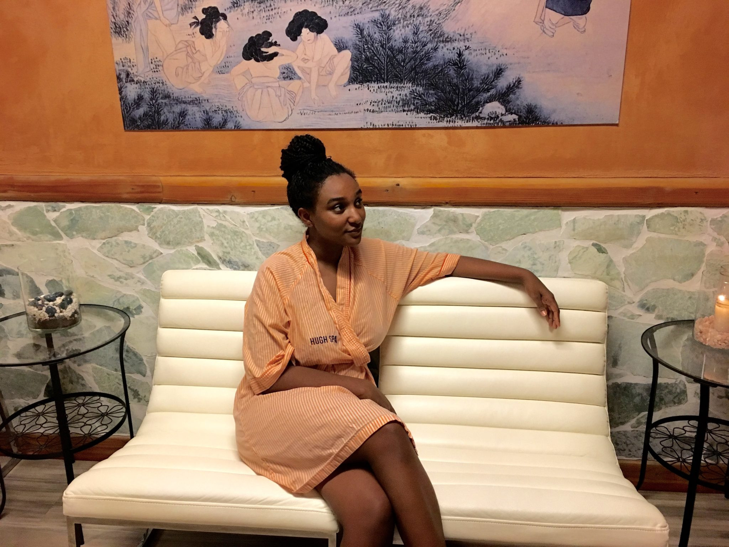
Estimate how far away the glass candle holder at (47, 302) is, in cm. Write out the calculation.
Edge pixels: (43, 272), (43, 332)
Real size ≈ 22.4 cm
Size in pixels = 332 - 272 = 60 px
Focal length ≈ 520 px
Distance from the camera = focal length · real size / size in pixels = 520 · 22.4 / 60 = 194.1 cm
